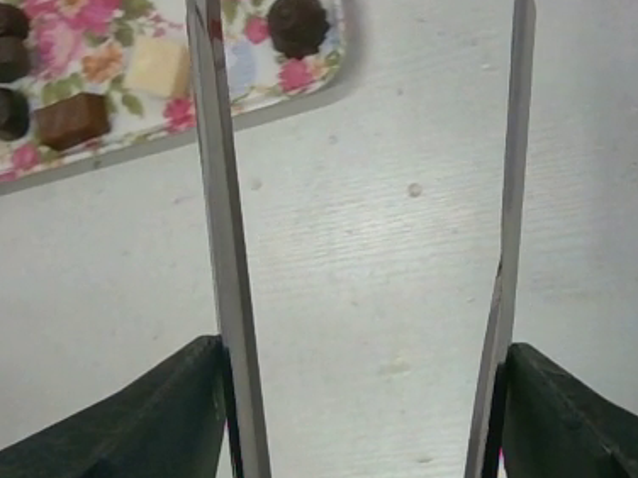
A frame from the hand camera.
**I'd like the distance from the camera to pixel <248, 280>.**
About 35.7 cm

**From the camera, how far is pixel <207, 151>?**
About 36.4 cm

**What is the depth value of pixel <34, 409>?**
About 40.1 cm

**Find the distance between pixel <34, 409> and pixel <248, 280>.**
About 14.5 cm

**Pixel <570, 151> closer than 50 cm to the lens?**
Yes

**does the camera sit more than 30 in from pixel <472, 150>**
No

